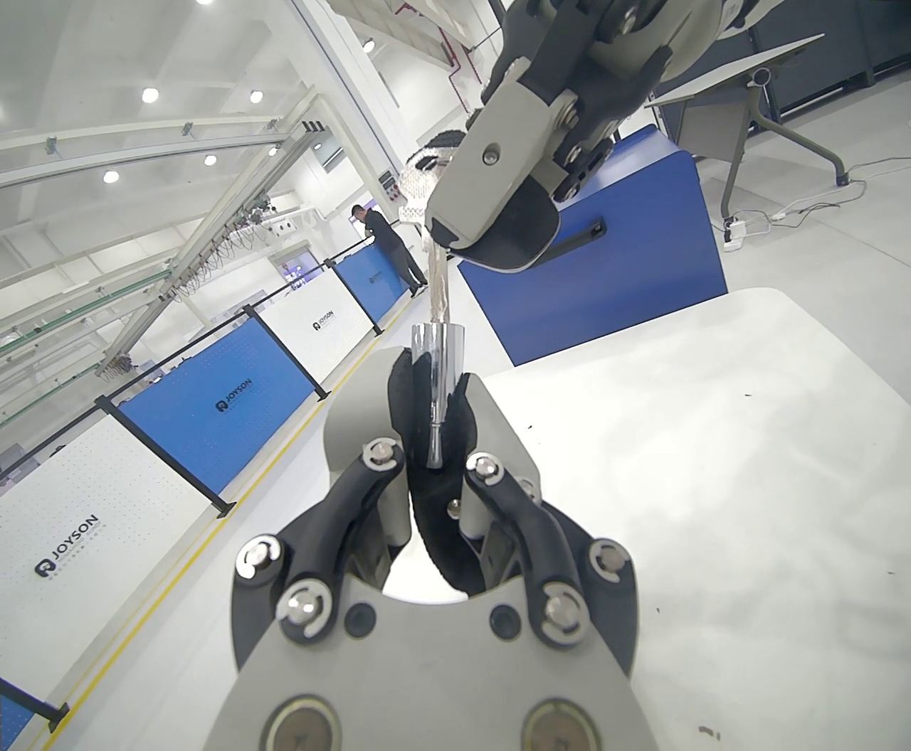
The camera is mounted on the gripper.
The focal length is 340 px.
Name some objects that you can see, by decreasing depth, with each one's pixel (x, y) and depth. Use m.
blue barrier panel: [372, 279]; 5.042 m
white barrier panel: [319, 321]; 4.311 m
blue barrier panel: [213, 413]; 3.468 m
white folding table: [721, 105]; 1.795 m
white power strip: [737, 229]; 1.779 m
blue barrier panel: [657, 256]; 0.533 m

